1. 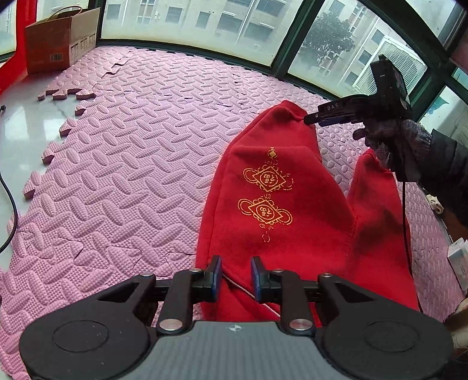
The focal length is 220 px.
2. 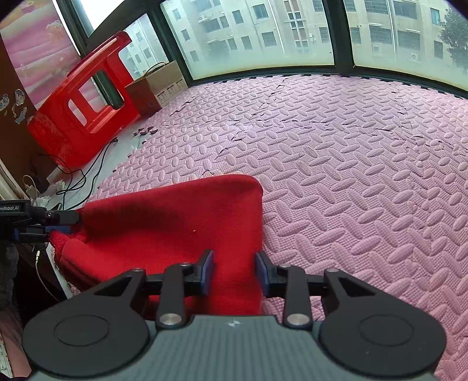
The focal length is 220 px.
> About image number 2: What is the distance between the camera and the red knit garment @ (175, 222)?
7.1 inches
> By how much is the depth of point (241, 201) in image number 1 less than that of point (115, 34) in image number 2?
14.3 inches
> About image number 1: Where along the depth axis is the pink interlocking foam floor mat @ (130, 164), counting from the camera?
9.2 inches
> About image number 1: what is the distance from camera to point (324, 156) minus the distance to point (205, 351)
13.5 inches
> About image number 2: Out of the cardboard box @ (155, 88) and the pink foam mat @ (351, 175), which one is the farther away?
The cardboard box
